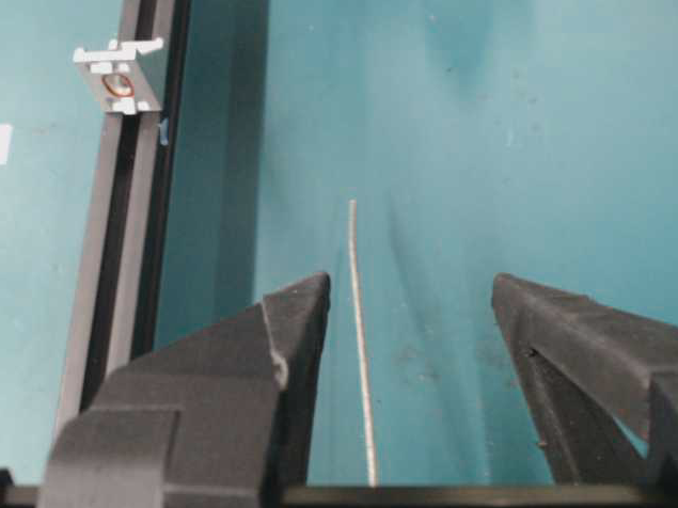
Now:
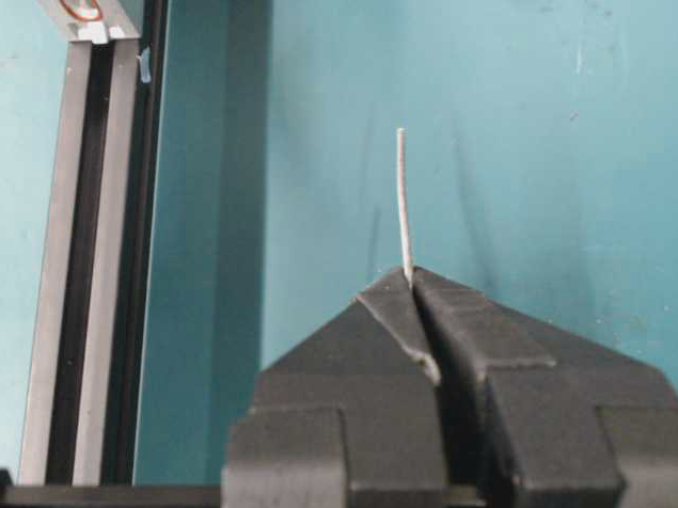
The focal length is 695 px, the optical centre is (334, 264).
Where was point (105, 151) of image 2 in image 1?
[130, 196]
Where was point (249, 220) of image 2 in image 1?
[241, 257]
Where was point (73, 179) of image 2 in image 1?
[104, 217]
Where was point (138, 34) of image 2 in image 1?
[160, 108]
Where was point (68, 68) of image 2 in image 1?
[103, 133]
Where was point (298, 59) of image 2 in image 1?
[285, 130]
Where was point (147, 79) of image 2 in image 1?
[165, 142]
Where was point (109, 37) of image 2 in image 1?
[137, 110]
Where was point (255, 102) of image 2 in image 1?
[250, 164]
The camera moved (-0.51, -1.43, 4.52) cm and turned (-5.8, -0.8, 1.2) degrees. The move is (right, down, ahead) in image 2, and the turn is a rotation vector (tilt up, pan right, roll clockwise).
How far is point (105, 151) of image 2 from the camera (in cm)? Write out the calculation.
Match in image 1: (130, 196)
Lens distortion: small
With the camera's turn undone = (130, 196) rotated by (5.8, 0.8, -1.2) degrees = (135, 129)
Disparity in x = 135 - 105 = 30 px
Pixels from centre = 135 - 334 = -199 px
Depth = (focal length * move right - pixels from centre * move ahead) / disparity = (695 * (-0.51) - (-199) * 4.52) / 30 = (-354.45 - (-899.48)) / 30 = 545.03 / 30 = 18.2 cm
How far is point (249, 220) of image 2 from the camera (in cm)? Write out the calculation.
Match in image 1: (241, 257)
Lens distortion: small
With the camera's turn undone = (241, 257) rotated by (5.8, 0.8, -1.2) degrees = (249, 188)
Disparity in y = 188 - 220 = -32 px
Pixels from centre = 188 - 264 = -76 px
Depth = (focal length * move down - pixels from centre * move ahead) / disparity = (695 * (-1.43) - (-76) * 4.52) / (-32) = (-993.85 - (-343.52)) / (-32) = -650.33 / (-32) = 20.3 cm
